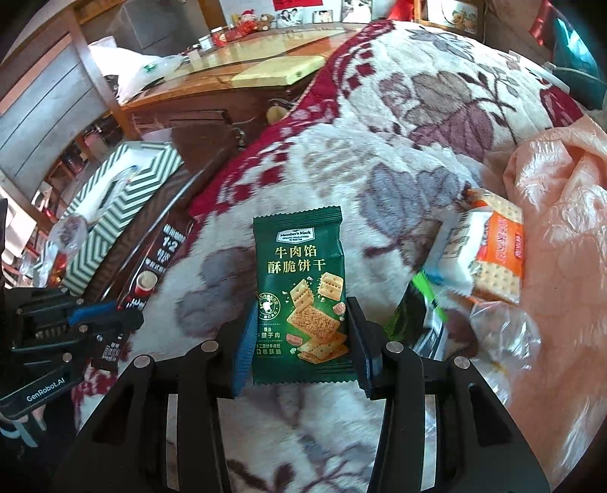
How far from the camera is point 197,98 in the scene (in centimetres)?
55.9

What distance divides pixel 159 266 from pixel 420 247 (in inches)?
7.74

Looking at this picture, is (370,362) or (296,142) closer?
(370,362)

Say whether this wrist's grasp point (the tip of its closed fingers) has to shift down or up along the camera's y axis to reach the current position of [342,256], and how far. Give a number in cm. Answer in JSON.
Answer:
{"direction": "up", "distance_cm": 3.2}

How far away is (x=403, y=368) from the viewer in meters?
0.066

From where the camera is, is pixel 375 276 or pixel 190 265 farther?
pixel 190 265

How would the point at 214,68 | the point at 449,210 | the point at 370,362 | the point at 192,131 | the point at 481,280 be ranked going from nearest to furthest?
the point at 370,362 < the point at 481,280 < the point at 449,210 < the point at 192,131 < the point at 214,68

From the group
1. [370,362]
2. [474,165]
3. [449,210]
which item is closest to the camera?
[370,362]

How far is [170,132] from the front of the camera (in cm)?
35.4

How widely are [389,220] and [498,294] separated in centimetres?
11.0

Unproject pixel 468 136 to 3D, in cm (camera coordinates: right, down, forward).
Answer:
(21.8, -14.5, 22.0)

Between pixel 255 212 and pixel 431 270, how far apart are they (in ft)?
0.509

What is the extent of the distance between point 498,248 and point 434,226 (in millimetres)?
62

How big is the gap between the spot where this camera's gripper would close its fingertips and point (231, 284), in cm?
7.1

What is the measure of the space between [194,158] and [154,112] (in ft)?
2.805

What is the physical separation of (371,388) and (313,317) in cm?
5.0

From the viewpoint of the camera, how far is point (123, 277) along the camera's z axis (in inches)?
8.30

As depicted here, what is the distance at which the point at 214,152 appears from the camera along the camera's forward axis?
27.4 centimetres

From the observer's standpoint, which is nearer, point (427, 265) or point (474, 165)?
point (427, 265)

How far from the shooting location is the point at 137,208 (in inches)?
9.31

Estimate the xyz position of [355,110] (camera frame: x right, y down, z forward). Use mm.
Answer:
(81, -200, 292)

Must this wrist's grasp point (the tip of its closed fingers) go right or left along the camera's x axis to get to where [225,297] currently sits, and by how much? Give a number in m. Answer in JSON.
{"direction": "left", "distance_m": 0.057}

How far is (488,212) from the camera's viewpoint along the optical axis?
139 millimetres

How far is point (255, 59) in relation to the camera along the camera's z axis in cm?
50.0

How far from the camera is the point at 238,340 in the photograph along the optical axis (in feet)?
0.273

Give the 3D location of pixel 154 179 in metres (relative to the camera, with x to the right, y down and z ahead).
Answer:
(-0.182, -0.086, 0.243)

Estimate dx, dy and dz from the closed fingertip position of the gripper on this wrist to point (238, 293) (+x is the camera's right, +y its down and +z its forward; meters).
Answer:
(-0.047, -0.003, 0.039)
